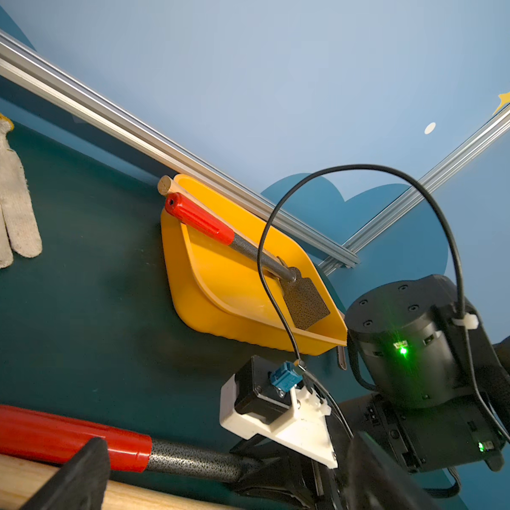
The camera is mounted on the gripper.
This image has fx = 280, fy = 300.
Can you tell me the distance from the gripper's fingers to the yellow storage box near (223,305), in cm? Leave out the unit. 21.1
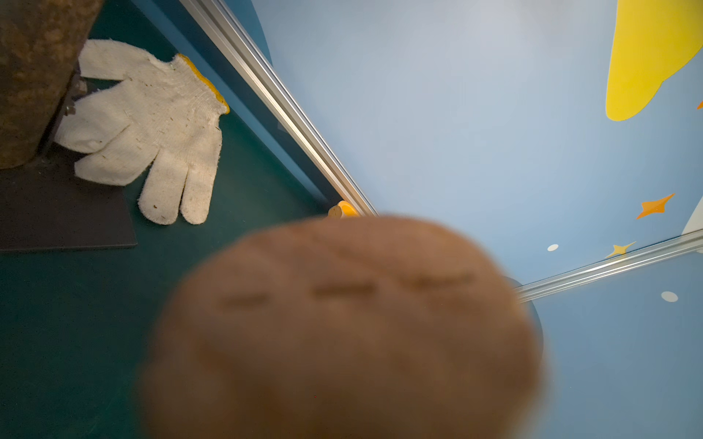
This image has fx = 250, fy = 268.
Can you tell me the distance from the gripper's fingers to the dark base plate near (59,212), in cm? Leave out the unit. 20.7
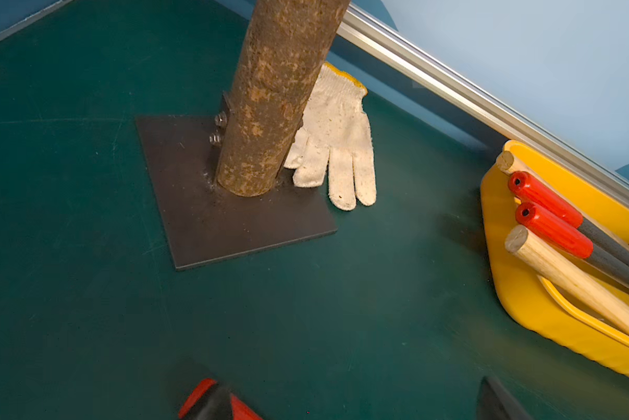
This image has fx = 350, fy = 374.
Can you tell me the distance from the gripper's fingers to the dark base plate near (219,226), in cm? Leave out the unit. 20.7
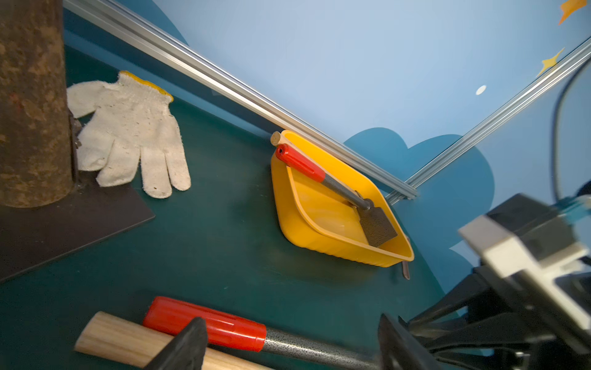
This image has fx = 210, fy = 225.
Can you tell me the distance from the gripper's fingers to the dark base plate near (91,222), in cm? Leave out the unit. 21.2
